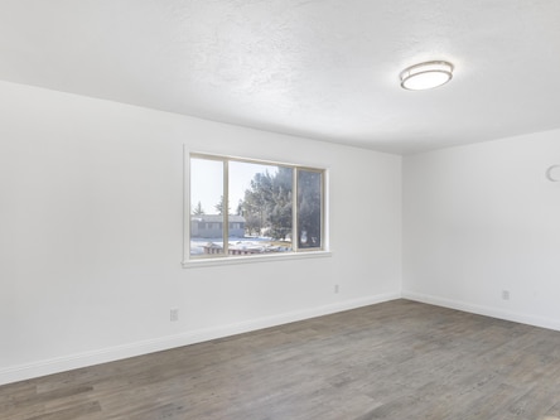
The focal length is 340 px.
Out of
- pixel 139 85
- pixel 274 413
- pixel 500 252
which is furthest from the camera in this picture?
pixel 500 252

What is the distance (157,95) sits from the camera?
3.12 metres

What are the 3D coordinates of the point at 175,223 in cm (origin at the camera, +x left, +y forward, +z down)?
(110, 360, 15)

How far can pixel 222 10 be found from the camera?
1.90 m

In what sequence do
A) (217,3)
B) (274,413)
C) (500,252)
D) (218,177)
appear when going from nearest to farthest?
(217,3)
(274,413)
(218,177)
(500,252)

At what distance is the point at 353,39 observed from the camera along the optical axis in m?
2.20

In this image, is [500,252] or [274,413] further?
[500,252]

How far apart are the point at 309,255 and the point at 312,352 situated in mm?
1512

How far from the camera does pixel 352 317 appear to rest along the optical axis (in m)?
4.76

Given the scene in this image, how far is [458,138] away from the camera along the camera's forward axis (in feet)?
15.7

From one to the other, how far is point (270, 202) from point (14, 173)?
8.89 ft

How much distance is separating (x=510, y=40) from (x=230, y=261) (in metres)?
3.15

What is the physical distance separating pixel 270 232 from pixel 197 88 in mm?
2142

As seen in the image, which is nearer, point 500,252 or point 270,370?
point 270,370

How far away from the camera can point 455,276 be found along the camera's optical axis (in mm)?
5298

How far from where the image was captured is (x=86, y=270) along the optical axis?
3093mm

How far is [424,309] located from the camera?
520cm

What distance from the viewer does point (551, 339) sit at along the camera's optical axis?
155 inches

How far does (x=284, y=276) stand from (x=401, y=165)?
3.06 meters

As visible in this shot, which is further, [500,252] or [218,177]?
[500,252]

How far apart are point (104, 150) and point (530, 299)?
5.36 metres

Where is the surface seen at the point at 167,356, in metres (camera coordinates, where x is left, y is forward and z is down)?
(1.11, 3.31, 1.44)

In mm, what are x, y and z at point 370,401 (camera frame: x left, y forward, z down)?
(-668, 2539, 1427)
